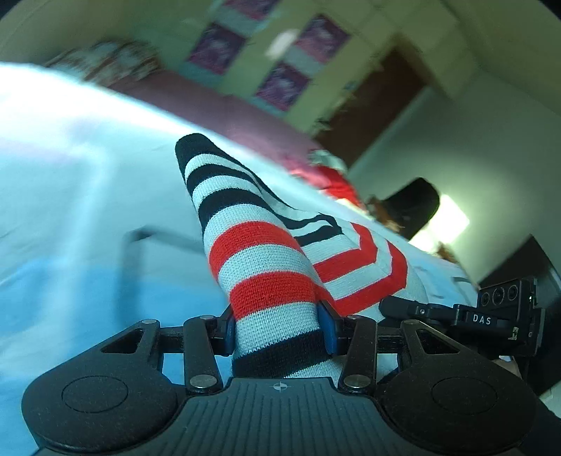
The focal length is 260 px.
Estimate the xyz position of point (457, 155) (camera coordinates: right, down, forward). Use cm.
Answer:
(210.9, -103.2, 246.9)

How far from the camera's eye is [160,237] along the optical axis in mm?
239

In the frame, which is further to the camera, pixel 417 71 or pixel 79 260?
pixel 417 71

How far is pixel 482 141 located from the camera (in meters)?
2.187

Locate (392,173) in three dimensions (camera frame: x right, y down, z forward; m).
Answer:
(1.518, -0.928, 3.214)

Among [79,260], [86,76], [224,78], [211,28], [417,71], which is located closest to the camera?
[79,260]

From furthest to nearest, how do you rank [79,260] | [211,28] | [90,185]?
[211,28]
[90,185]
[79,260]

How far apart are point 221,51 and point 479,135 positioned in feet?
9.553

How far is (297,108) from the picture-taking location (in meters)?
2.445

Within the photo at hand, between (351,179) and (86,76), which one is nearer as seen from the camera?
(86,76)

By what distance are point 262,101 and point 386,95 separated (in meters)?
1.773

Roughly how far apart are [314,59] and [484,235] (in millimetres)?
2433

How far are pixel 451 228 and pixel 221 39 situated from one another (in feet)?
9.703

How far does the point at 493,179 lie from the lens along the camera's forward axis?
207.2 centimetres

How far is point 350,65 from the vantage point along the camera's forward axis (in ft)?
7.032

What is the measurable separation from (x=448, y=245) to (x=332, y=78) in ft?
6.987

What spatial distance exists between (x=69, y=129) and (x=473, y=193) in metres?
3.162

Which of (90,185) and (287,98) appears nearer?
(90,185)

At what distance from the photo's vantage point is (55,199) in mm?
176

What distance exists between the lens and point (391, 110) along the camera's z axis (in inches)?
120.63

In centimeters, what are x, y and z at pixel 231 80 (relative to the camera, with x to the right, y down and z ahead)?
(-43.5, -150.5, 207.2)

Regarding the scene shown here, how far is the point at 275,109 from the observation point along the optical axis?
2.408 meters

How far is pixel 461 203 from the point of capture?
7.773 ft
